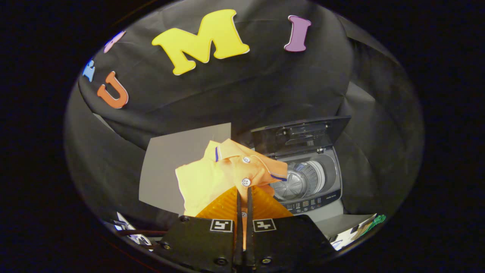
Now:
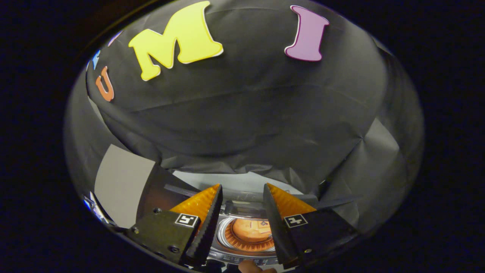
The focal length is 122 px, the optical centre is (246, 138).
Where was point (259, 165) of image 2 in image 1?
hidden
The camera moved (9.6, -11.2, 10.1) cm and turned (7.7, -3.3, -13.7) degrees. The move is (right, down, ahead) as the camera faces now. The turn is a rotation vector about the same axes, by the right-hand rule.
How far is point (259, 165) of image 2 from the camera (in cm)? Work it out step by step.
Same point in image 1: hidden, so can't triangulate
Depth by eye ≈ 105.2 cm
